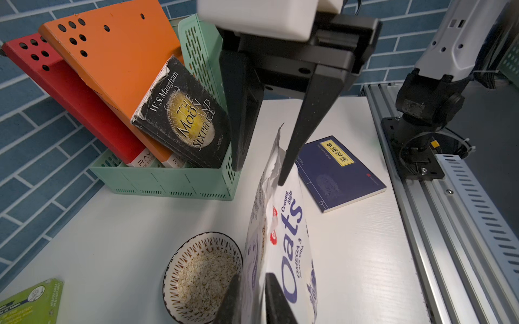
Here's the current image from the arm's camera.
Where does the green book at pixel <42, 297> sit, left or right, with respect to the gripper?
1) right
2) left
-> 2)
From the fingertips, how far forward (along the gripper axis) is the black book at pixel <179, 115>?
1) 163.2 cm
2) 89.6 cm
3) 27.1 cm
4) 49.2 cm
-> 3)
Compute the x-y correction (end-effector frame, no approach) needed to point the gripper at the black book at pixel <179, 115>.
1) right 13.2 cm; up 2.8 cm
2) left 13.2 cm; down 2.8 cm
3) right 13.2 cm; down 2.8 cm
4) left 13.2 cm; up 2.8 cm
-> 4)
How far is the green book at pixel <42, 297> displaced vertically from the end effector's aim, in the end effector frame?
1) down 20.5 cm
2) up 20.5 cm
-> 1)
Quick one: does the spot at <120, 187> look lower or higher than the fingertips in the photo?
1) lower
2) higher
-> 2)
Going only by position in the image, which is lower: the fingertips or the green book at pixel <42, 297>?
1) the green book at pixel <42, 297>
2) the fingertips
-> 1)
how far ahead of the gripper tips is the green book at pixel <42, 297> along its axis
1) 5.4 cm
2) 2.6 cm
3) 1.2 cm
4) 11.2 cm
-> 4)
